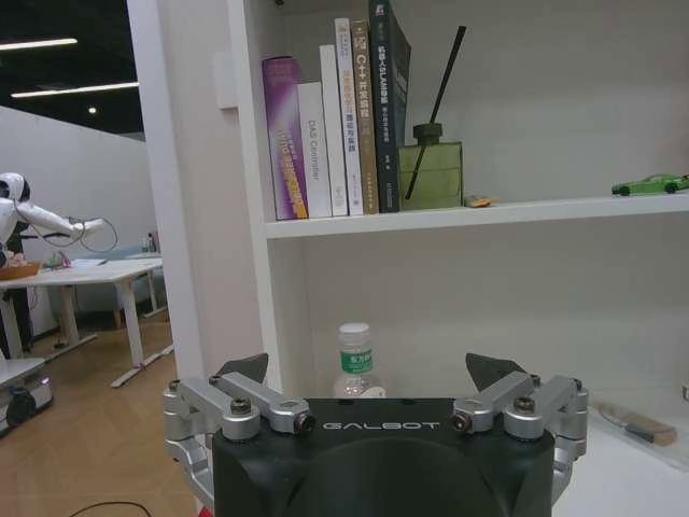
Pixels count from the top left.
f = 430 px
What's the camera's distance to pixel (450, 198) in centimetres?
59 centimetres
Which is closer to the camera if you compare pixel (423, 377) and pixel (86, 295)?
pixel (423, 377)
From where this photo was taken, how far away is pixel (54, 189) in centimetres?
383 centimetres
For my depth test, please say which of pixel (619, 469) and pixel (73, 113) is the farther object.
pixel (73, 113)
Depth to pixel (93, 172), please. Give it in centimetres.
431 centimetres
